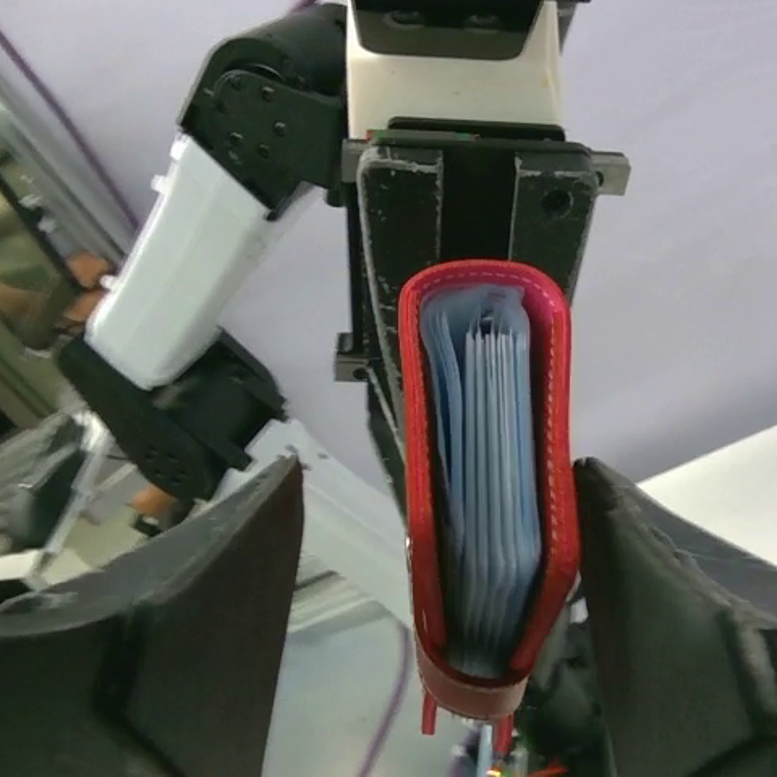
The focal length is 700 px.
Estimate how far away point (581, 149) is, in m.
0.185
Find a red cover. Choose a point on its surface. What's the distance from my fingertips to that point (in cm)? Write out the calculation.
Where the fingertips would meet: at (435, 470), depth ≈ 15.0 cm
Red cover: at (483, 700), depth ≈ 13.0 cm
Forward = object depth − fingertip depth = 13.0 − 15.0 = -2.0 cm
Right of the fingertips ≈ 0.9 cm
Down from the fingertips ≈ 4.1 cm
Distance = √(forward² + right² + down²) = √((-2.0)² + 0.9² + 4.1²) = 4.6 cm
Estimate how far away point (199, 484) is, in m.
0.429
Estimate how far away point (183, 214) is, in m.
0.333
